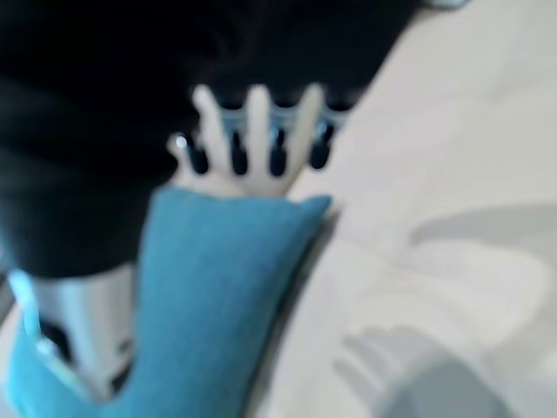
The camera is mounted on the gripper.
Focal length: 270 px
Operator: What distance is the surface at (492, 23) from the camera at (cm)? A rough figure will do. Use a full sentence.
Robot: Measured from the camera, the surface at (492, 23) is 30 cm away.
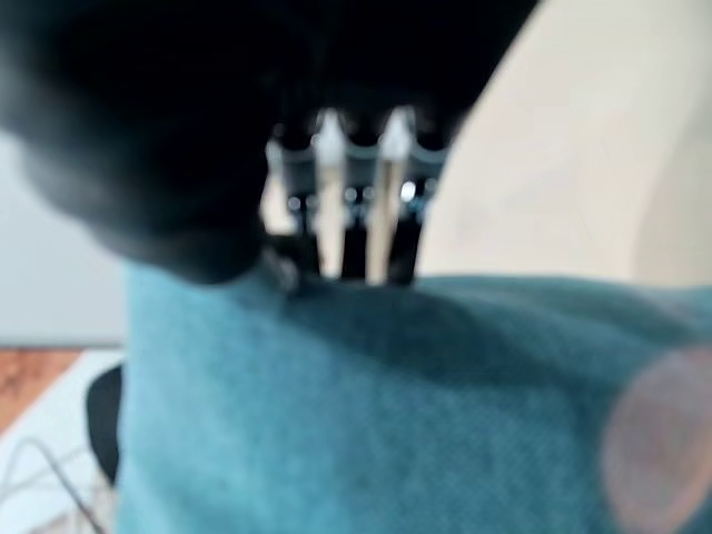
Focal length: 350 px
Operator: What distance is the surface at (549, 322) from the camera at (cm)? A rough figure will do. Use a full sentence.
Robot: Measured from the camera, the surface at (549, 322) is 9 cm away.
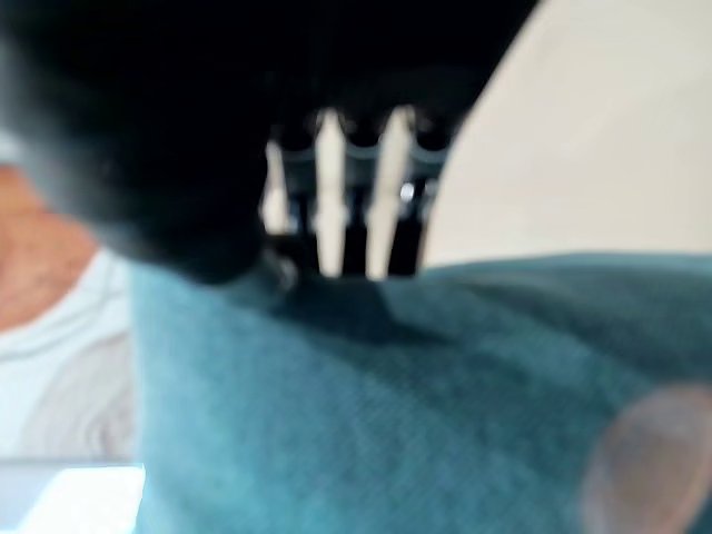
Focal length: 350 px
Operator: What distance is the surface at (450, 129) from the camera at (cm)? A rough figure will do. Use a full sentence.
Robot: Measured from the camera, the surface at (450, 129) is 9 cm away.
